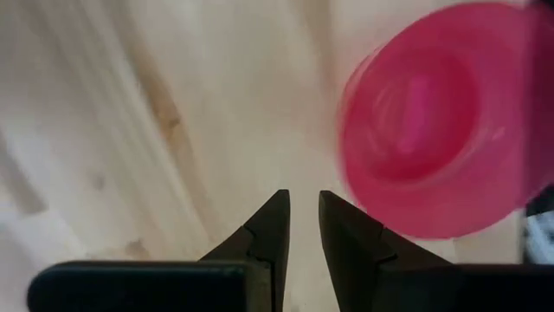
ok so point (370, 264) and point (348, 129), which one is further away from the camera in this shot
point (348, 129)
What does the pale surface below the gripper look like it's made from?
It looks like light-coloured wood, with visible grain and knots.
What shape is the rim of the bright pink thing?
Its rim is rounded, like a circle or oval.
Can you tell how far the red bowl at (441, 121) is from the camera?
18.2 centimetres
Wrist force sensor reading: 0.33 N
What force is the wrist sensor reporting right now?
0.33 N
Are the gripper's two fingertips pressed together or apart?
Slightly apart
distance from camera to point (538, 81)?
17.7 centimetres
